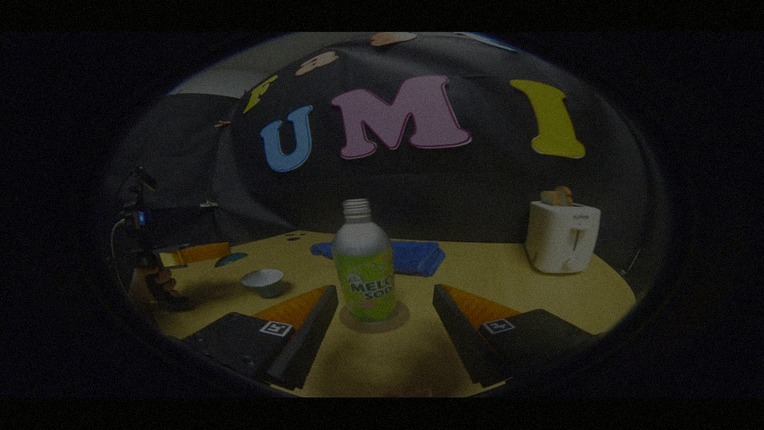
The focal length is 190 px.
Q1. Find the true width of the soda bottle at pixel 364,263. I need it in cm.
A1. Roughly 6.1 centimetres.

